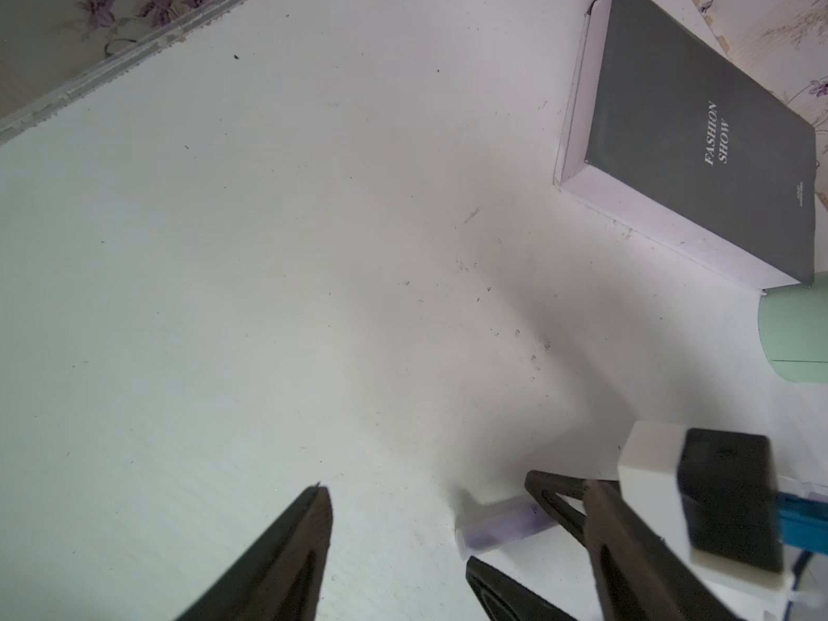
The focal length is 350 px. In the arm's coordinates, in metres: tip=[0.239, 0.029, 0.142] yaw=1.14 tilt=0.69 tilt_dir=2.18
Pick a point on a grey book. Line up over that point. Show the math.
Grey book: pixel (688, 153)
Going straight down, the gripper lands at: (376, 412)
Gap right in the picture ~ 0.242 m
Gap up in the picture ~ 0.186 m
Picture right, in the arm's axes = (cos(yaw), sin(yaw)) = (cos(1.14), sin(1.14)) = (0.418, 0.909)
Picture up, in the arm's axes = (-sin(yaw), cos(yaw)) = (-0.909, 0.418)
Move = gap right * picture right + gap up * picture up = 0.242 * (0.418, 0.909) + 0.186 * (-0.909, 0.418) = (-0.068, 0.298) m
Goal = tip + move = (0.239, 0.029) + (-0.068, 0.298) = (0.171, 0.327) m
Length of the move = sqrt((-0.068)**2 + 0.298**2) = 0.306 m
Lined up before the move (within 0.02 m)? 0.306 >= 0.02, so no
